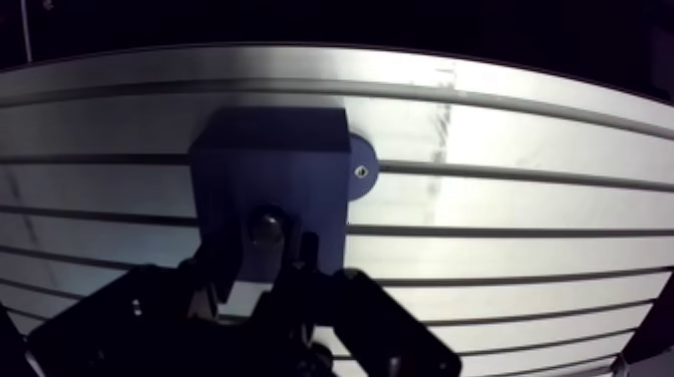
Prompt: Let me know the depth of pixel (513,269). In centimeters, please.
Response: 29.3 cm

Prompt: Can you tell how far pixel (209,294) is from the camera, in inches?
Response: 5.2 in

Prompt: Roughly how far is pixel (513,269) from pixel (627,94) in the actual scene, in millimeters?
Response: 171 mm

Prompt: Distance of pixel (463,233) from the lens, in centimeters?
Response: 27.6 cm

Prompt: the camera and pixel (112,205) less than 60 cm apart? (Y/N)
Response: Y

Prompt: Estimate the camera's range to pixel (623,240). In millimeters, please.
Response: 283 mm

